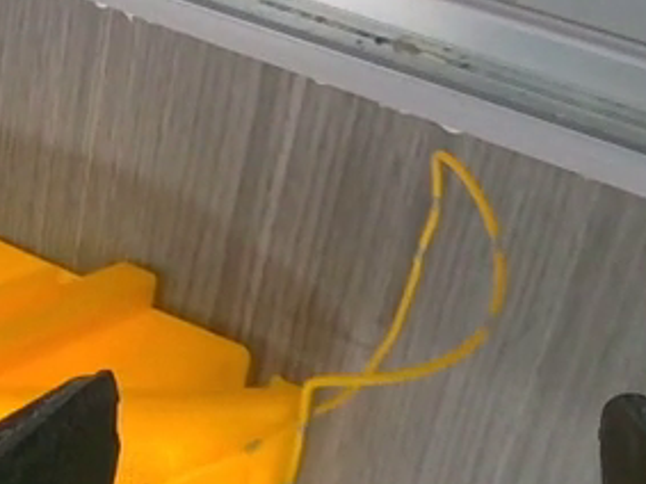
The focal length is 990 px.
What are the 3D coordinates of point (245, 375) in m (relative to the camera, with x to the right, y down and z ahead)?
(-0.017, 0.031, 0.226)

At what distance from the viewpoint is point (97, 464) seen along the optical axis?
0.14 meters

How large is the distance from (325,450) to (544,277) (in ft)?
0.23

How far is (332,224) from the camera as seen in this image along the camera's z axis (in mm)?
219

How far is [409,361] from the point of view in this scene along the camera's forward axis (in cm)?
21.8

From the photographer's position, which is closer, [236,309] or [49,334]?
[49,334]

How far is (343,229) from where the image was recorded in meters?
0.22

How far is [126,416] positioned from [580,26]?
132 millimetres

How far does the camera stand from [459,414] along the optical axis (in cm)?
21.5

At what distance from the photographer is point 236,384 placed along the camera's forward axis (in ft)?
0.73

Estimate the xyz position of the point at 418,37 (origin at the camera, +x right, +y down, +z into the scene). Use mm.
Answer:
(21, -44, 217)

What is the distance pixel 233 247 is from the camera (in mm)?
232

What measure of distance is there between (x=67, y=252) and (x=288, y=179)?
2.74 inches

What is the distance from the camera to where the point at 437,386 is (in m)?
0.22

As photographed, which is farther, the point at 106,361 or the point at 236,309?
the point at 236,309

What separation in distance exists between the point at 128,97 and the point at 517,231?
0.10 meters

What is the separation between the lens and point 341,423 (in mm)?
229

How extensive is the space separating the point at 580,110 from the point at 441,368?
2.46 inches

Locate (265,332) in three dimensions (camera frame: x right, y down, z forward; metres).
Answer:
(-0.013, 0.021, 0.233)

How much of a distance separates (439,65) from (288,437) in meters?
0.09
